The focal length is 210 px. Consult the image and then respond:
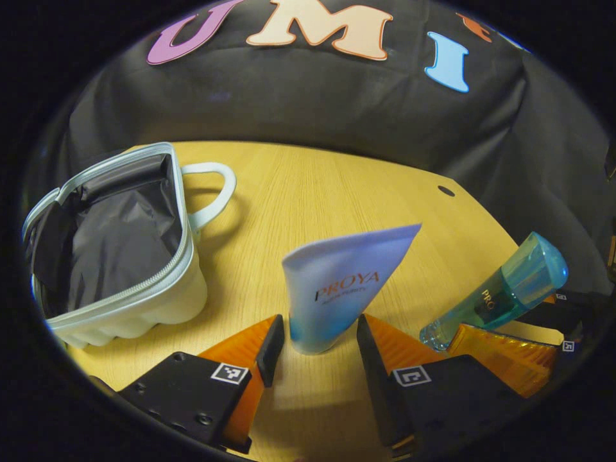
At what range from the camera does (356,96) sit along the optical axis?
376mm

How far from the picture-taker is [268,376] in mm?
80

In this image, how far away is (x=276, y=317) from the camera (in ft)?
0.438

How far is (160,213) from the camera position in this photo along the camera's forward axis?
0.209 metres

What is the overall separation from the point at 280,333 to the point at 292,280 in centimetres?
7.4

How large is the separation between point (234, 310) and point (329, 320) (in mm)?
99

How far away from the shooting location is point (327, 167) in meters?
0.404

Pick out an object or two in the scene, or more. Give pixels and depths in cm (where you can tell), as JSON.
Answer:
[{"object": "wooden table", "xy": [312, 186], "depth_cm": 33.2}, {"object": "bottle", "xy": [498, 295]}, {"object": "small white suitcase", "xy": [126, 301]}]

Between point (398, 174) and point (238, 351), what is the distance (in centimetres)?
49.1

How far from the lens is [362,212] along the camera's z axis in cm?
29.5

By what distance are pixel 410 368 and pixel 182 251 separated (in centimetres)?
14.0

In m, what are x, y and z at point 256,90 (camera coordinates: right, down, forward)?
(-0.129, -0.374, 0.364)

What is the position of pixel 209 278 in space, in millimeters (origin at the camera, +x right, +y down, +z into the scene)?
(-94, 50, 174)

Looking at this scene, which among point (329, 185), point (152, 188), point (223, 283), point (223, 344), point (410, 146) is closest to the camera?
point (223, 344)

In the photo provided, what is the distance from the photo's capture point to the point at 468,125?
1.212 feet

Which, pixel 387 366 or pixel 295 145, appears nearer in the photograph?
pixel 387 366

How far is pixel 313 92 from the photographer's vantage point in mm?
374

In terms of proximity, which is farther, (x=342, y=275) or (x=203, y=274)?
(x=203, y=274)
